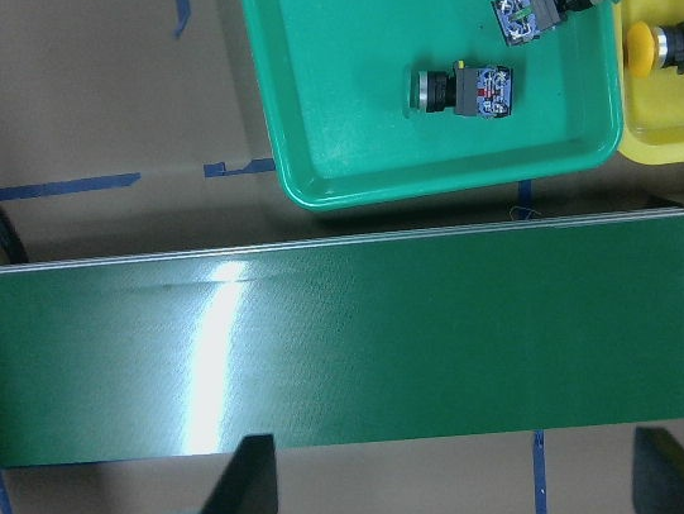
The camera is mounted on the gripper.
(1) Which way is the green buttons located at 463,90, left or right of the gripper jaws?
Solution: right
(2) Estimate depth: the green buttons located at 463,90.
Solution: approximately 0.412 m
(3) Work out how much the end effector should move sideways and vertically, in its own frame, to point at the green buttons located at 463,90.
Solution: 0.027 m right, 0.128 m up
